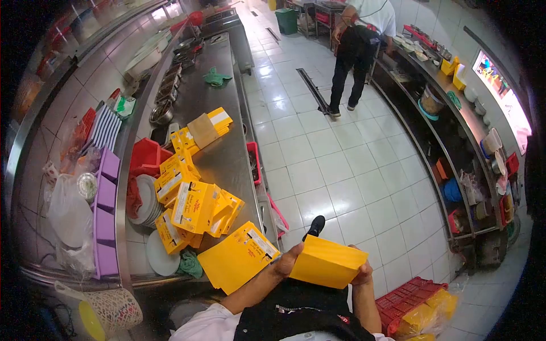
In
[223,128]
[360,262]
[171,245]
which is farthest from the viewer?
[223,128]

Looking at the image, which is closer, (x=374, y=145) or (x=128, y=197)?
(x=128, y=197)

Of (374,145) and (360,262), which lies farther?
(374,145)

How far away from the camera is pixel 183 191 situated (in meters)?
0.50

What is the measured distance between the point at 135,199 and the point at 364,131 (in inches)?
82.60

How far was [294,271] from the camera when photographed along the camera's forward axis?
0.39m

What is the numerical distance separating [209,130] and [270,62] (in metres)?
2.29

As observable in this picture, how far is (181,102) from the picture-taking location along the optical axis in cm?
121.1

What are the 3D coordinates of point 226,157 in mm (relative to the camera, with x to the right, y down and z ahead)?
(-222, -78, 828)

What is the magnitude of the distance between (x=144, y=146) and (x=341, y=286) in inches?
35.75

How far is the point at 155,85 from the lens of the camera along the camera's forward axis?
1.07m

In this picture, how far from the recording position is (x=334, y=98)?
5.204ft

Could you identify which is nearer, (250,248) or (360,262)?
(360,262)

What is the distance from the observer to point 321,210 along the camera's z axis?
1.44m

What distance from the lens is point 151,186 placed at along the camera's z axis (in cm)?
60.6

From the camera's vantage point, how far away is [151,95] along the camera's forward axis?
1015 mm

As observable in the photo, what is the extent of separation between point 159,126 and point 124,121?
48.6 centimetres

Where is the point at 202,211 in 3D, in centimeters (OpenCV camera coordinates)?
(-20.8, 11.2, 47.9)

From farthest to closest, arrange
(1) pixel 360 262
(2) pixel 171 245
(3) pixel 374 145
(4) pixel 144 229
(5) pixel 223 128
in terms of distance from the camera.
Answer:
(3) pixel 374 145 → (5) pixel 223 128 → (4) pixel 144 229 → (2) pixel 171 245 → (1) pixel 360 262

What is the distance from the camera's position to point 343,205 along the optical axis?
145.8 centimetres

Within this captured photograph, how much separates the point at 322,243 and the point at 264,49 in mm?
3420

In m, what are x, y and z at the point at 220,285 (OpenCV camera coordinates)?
(-0.208, 0.445, 0.575)

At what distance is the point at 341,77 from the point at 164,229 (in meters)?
1.81
